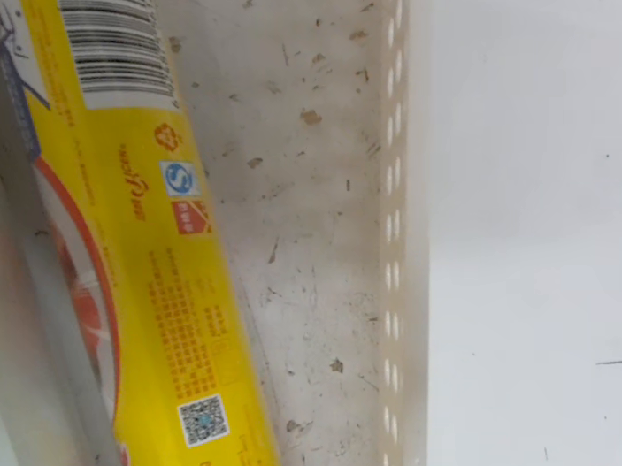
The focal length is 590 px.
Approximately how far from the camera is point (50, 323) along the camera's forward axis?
0.210 m

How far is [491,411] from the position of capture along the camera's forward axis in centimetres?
21.4

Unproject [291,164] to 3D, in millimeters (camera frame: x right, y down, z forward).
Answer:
(-4, -21, 217)

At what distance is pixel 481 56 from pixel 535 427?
0.446ft

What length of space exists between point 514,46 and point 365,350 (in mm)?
122

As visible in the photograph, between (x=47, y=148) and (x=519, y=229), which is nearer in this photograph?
(x=47, y=148)

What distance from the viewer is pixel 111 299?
174 mm

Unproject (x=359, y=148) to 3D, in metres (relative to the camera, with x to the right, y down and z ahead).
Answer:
(0.019, -0.027, 0.219)

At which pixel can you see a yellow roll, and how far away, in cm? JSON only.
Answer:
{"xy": [137, 242], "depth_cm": 17.4}

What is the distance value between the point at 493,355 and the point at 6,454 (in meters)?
0.145

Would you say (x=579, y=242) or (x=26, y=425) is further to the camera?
(x=579, y=242)

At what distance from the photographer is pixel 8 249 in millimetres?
184

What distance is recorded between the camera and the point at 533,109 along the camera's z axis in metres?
0.223

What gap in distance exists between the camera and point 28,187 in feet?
0.694

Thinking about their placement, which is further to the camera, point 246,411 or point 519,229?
point 519,229

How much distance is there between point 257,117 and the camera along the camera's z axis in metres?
0.218

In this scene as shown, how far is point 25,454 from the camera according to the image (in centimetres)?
16.6

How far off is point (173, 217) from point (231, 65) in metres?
0.062
